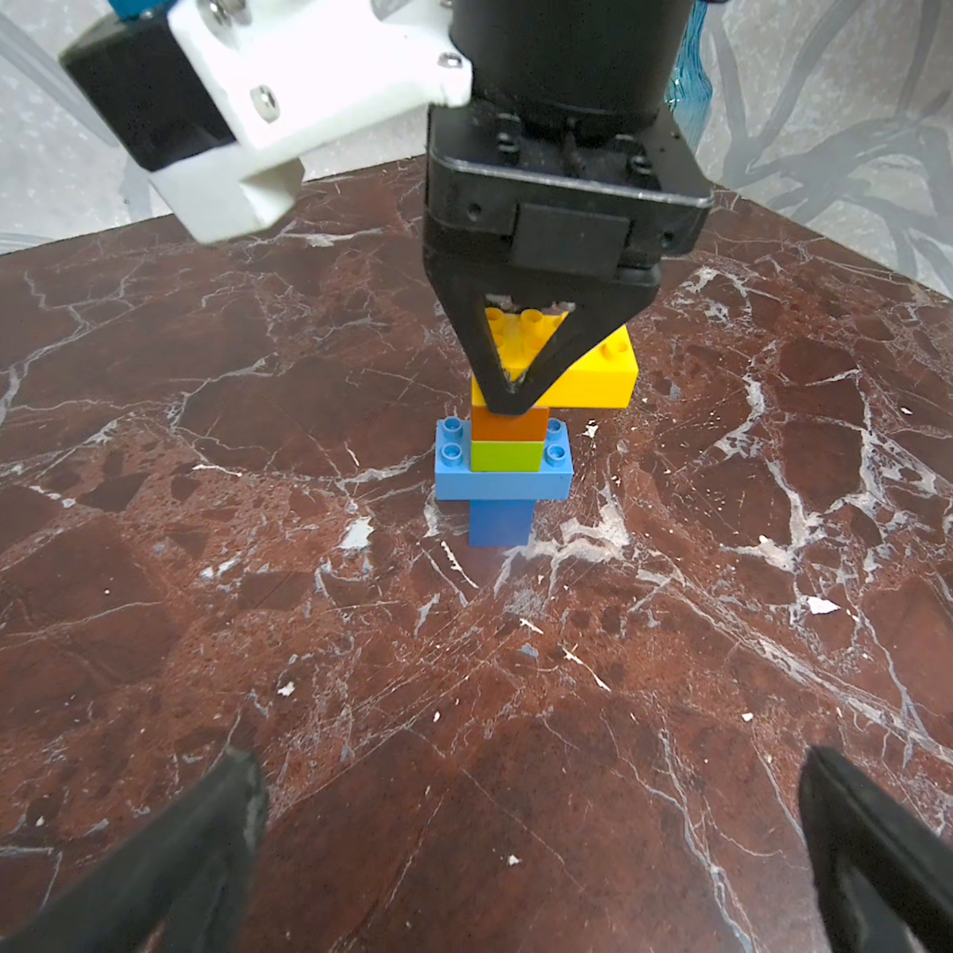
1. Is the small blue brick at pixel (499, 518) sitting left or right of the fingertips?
Hmm, left.
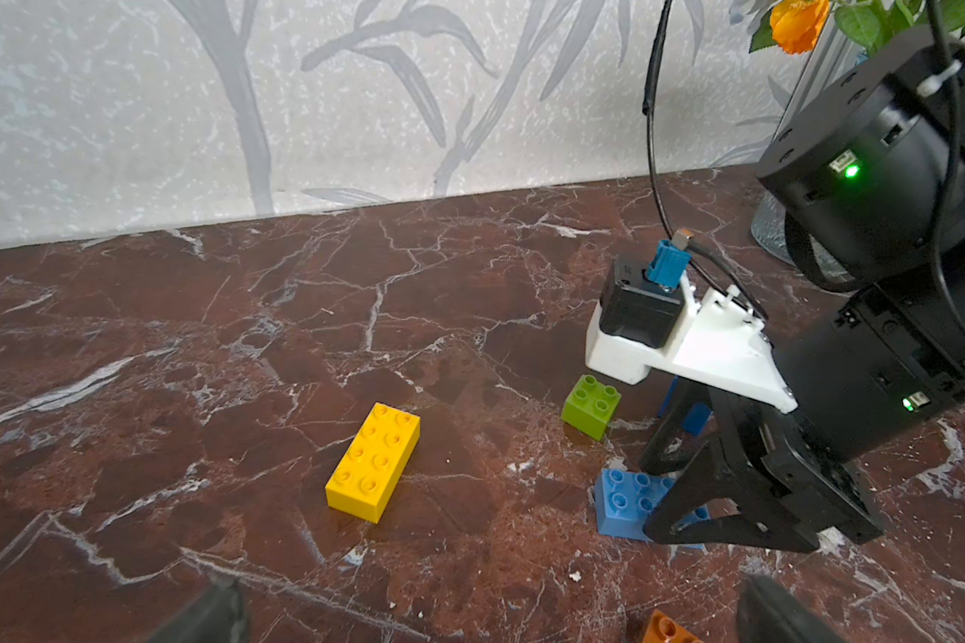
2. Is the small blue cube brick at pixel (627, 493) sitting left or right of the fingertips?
Hmm, right.
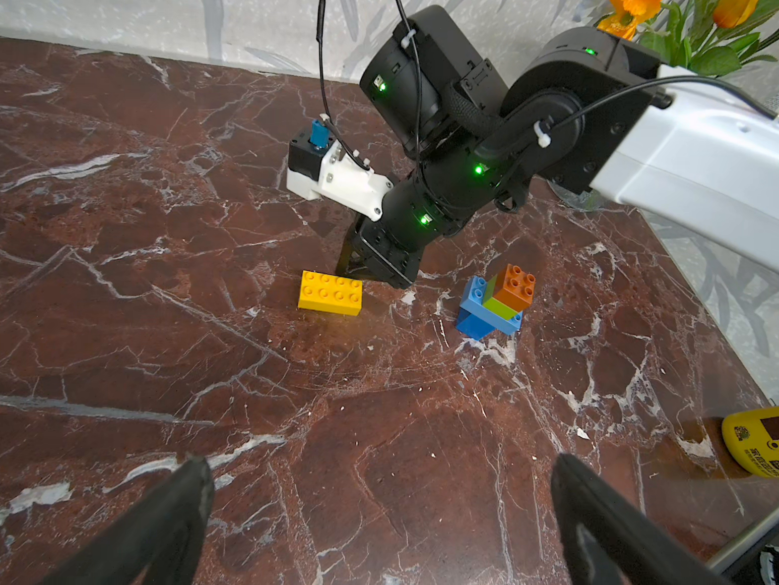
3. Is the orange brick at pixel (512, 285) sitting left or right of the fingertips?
Hmm, right.
